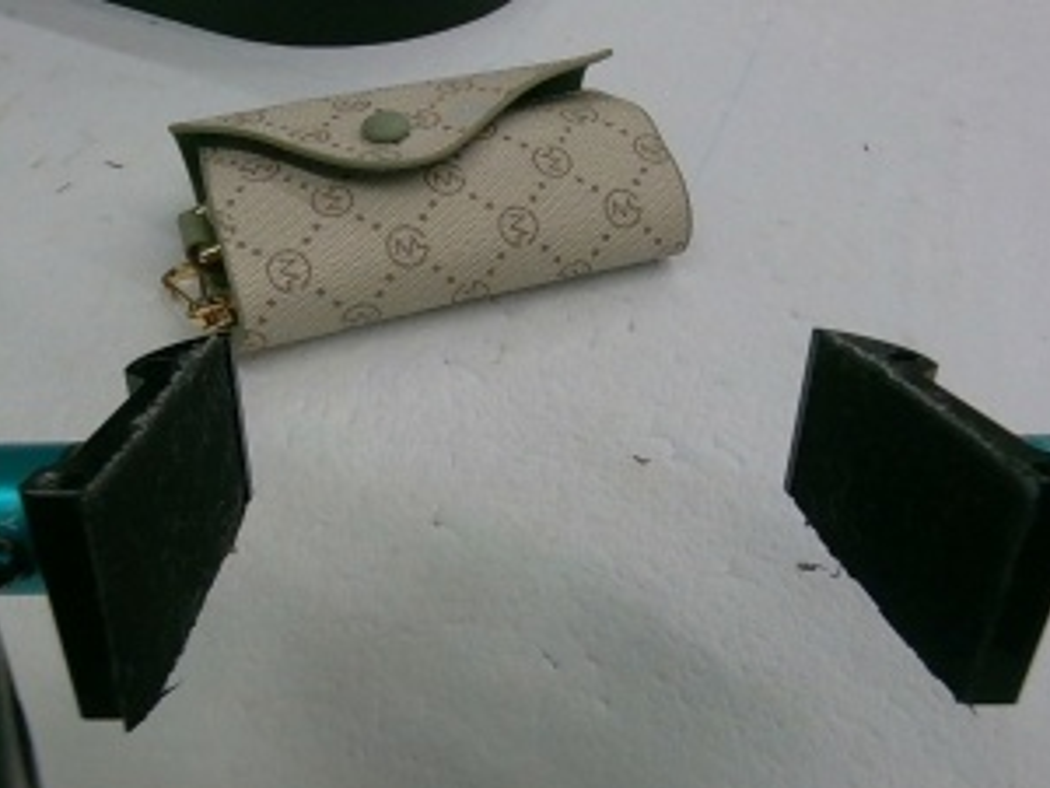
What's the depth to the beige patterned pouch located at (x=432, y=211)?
around 156 mm

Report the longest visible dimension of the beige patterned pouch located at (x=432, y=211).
around 107 mm

